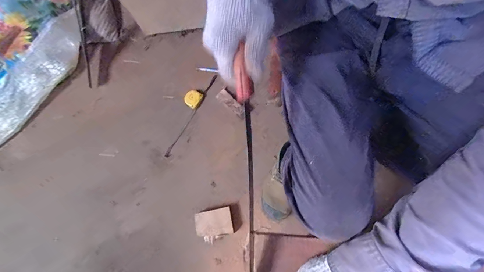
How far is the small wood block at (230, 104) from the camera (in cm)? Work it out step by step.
Endpoints: (217, 93), (244, 117)
Physical size ≈ 12.2 cm
Size in the image = √((244 - 217)² + (117 - 93)²) = 36 px
Focal length ≈ 250 px
Distance from the camera = focal length × physical size / size in the image = 250 × 12.2 / 36 = 84.7 cm
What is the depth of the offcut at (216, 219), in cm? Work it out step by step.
Endpoints: (195, 226), (232, 219)
Physical size ≈ 11.3 cm
Size in the image = √((232 - 195)² + (226 - 219)²) = 38 px
Distance from the camera = focal length × physical size / size in the image = 250 × 11.3 / 38 = 74.3 cm
